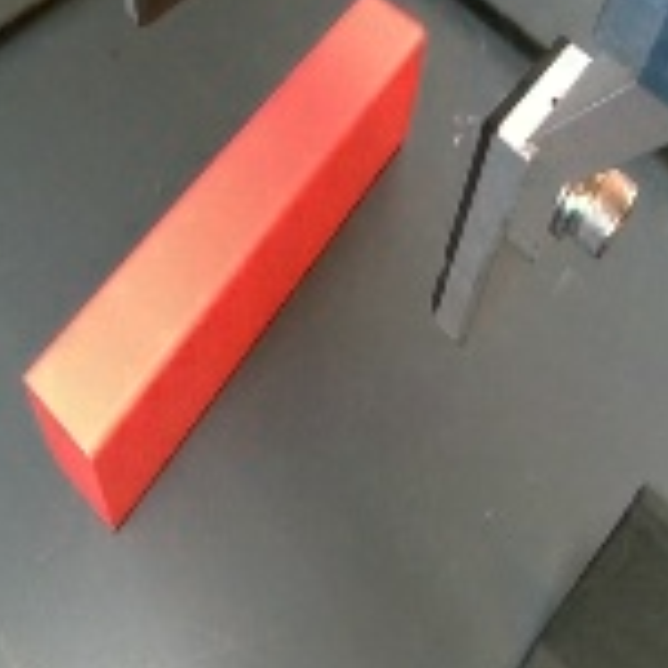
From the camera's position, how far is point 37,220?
23.3 centimetres

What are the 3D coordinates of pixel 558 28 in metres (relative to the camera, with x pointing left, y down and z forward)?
(-0.089, -0.091, 0.280)

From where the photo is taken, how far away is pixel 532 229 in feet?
0.374

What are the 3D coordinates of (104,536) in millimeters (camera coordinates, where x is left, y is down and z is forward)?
(65, 43, 194)

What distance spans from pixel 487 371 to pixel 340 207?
0.204 feet

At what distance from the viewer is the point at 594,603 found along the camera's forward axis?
18.5cm

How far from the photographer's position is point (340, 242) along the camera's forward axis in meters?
0.244

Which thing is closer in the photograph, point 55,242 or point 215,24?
point 55,242

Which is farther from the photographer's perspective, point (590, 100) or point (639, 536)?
point (639, 536)

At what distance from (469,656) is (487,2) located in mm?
197

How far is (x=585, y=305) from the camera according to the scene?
0.244 metres

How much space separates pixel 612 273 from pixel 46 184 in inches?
7.88

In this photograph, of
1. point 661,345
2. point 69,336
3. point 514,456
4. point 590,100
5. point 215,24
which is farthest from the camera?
point 215,24

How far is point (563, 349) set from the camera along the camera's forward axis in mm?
236

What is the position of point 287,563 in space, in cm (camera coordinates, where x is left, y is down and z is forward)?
(1.3, 4.8, 19.8)

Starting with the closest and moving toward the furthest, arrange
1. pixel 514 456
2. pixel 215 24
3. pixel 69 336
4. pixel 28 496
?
1. pixel 69 336
2. pixel 28 496
3. pixel 514 456
4. pixel 215 24

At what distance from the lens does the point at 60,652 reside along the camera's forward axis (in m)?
0.181

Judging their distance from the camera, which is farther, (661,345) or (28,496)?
(661,345)

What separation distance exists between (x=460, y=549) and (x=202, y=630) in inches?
2.91

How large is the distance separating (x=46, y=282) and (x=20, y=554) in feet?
0.225

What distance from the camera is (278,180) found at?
7.88 inches

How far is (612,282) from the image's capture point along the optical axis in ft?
0.818

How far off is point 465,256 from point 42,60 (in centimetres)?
20.7
